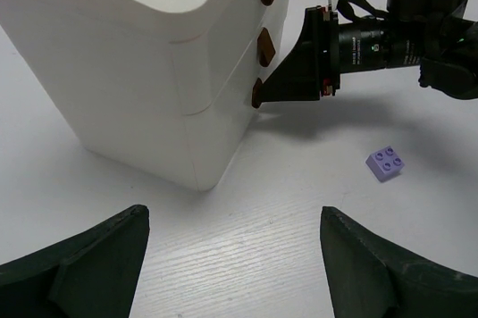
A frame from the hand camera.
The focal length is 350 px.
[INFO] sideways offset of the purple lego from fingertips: Right: 176mm
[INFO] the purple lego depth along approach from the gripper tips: 206mm
